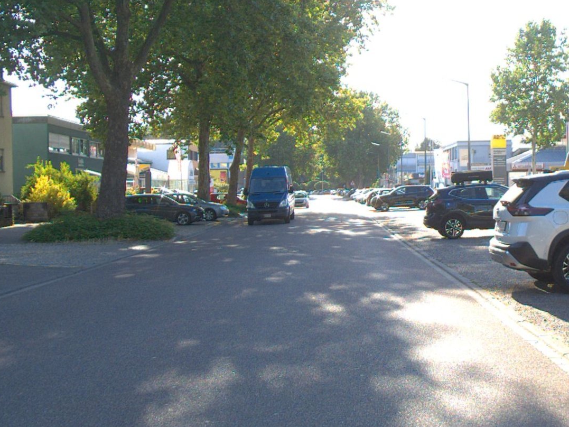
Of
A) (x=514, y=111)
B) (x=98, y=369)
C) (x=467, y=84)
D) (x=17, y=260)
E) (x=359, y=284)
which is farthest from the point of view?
(x=514, y=111)

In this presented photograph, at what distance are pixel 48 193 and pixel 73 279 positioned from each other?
33993 millimetres

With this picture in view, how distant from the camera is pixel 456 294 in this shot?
462 inches

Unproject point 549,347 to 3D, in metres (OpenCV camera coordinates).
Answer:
(2.42, 1.17, 7.65)

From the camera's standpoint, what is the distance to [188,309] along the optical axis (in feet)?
33.1

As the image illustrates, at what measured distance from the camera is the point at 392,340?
804cm

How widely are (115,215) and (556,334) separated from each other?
2312 centimetres

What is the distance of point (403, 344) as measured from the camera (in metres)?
7.89

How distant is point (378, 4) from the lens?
48953 mm

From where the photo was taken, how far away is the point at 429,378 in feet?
21.0

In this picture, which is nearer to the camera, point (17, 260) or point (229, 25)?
point (17, 260)

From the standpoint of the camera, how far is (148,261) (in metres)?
19.0

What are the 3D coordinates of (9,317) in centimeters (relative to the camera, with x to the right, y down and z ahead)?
(-315, 114, 1018)

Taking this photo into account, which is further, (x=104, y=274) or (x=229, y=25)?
(x=229, y=25)

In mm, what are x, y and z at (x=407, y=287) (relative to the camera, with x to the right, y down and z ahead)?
(1823, 1041, 12591)

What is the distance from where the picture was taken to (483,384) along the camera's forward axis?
20.4ft

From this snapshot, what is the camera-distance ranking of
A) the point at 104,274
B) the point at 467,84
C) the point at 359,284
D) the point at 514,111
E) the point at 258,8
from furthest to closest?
the point at 514,111 → the point at 467,84 → the point at 258,8 → the point at 104,274 → the point at 359,284

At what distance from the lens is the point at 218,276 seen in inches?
560

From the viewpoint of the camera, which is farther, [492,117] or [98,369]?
[492,117]

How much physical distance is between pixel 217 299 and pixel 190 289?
1416 millimetres

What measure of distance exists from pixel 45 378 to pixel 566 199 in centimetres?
805

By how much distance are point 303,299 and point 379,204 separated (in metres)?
49.9

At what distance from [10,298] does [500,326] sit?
697 cm
